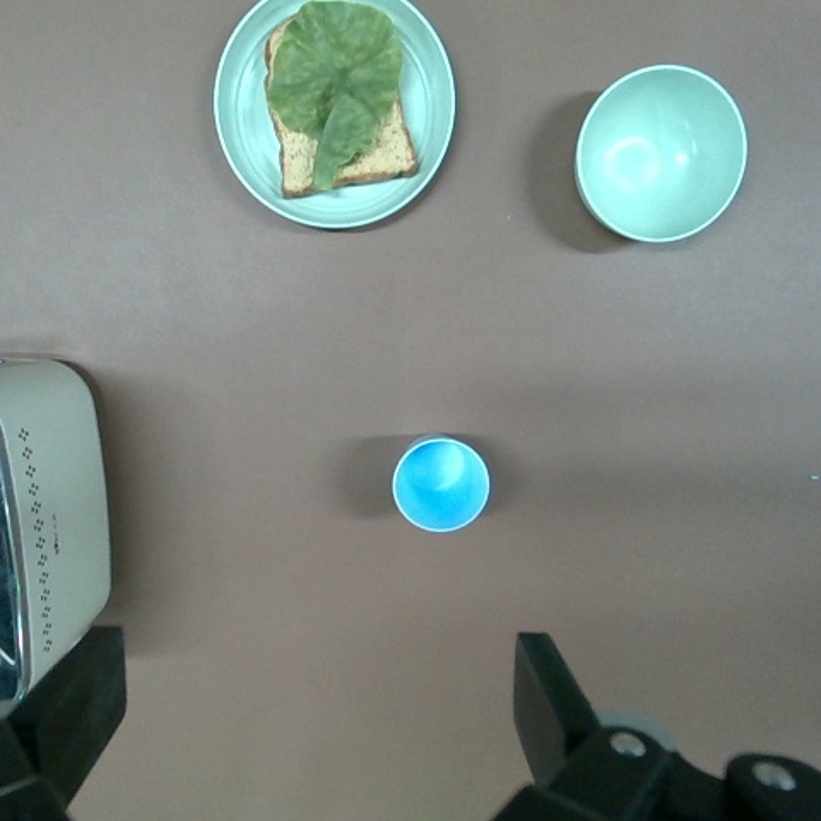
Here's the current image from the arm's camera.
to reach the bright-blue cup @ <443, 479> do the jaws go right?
Yes.
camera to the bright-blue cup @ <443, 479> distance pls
23.7 inches.
